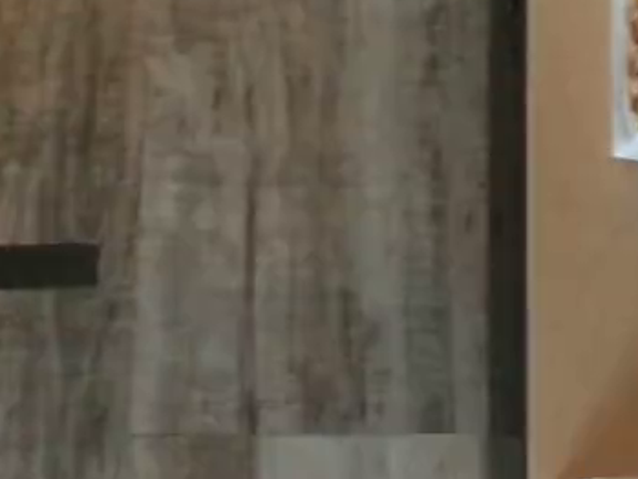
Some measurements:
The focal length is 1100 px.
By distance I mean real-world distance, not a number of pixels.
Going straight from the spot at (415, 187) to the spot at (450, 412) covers 0.10 metres.
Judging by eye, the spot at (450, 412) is 0.46 metres from the camera.
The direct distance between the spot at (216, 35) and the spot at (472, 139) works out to 0.12 metres.
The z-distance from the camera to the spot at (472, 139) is 0.49 metres.
